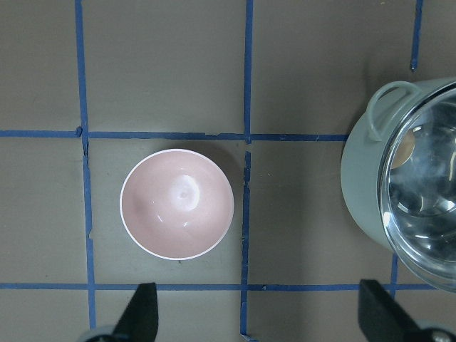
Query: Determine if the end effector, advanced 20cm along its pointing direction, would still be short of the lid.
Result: Yes.
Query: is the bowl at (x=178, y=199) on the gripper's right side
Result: No.
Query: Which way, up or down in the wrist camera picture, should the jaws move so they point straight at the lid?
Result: up
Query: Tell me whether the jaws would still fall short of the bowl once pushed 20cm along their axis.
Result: Yes.
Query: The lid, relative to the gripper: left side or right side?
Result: right
